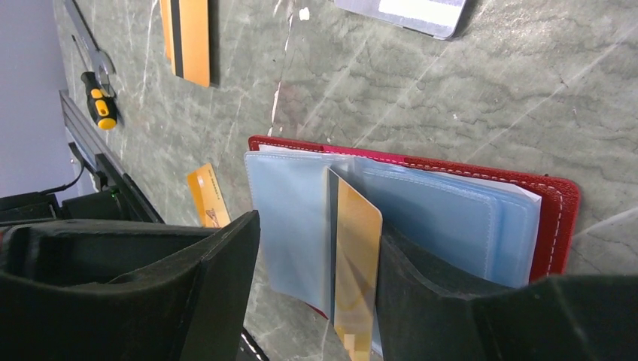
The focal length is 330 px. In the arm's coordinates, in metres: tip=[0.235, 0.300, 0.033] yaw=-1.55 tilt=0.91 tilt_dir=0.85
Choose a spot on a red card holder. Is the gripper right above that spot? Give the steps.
Red card holder: pixel (559, 192)
Going straight down, the gripper lands at: (328, 213)
Gap right in the image ≈ 0.086 m
Gap up in the image ≈ 0.028 m
Image right, in the arm's axes = (cos(yaw), sin(yaw)) = (cos(-1.55), sin(-1.55)) = (0.021, -1.000)
Image up, in the arm's axes = (-sin(yaw), cos(yaw)) = (1.000, 0.021)
Move = gap right × image right + gap up × image up = 0.086 × (0.021, -1.000) + 0.028 × (1.000, 0.021) = (0.030, -0.085) m
Goal = tip + move = (0.235, 0.300) + (0.030, -0.085) = (0.265, 0.215) m
Distance to move = √(0.030² + (-0.085)²) = 0.090 m
Lined up (within 0.02 m)? 0.090 ≥ 0.02, so no
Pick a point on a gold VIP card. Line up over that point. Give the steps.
Gold VIP card: pixel (355, 216)
Going straight down, the gripper lands at: (328, 213)
Gap right in the image ≈ 0.022 m
Gap up in the image ≈ 0.008 m
Image right, in the arm's axes = (cos(yaw), sin(yaw)) = (cos(-1.55), sin(-1.55)) = (0.021, -1.000)
Image up, in the arm's axes = (-sin(yaw), cos(yaw)) = (1.000, 0.021)
Move = gap right × image right + gap up × image up = 0.022 × (0.021, -1.000) + 0.008 × (1.000, 0.021) = (0.008, -0.022) m
Goal = tip + move = (0.235, 0.300) + (0.008, -0.022) = (0.243, 0.278) m
Distance to move = √(0.008² + (-0.022)²) = 0.023 m
Lined up to begin with (within 0.02 m)? 0.023 ≥ 0.02, so no
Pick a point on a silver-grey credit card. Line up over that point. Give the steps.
Silver-grey credit card: pixel (430, 16)
Going straight down, the gripper lands at: (328, 213)
Gap right in the image ≈ 0.040 m
Gap up in the image ≈ 0.082 m
Image right, in the arm's axes = (cos(yaw), sin(yaw)) = (cos(-1.55), sin(-1.55)) = (0.021, -1.000)
Image up, in the arm's axes = (-sin(yaw), cos(yaw)) = (1.000, 0.021)
Move = gap right × image right + gap up × image up = 0.040 × (0.021, -1.000) + 0.082 × (1.000, 0.021) = (0.083, -0.038) m
Goal = tip + move = (0.235, 0.300) + (0.083, -0.038) = (0.318, 0.262) m
Distance to move = √(0.083² + (-0.038)²) = 0.091 m
Lined up to begin with (within 0.02 m)? 0.091 ≥ 0.02, so no
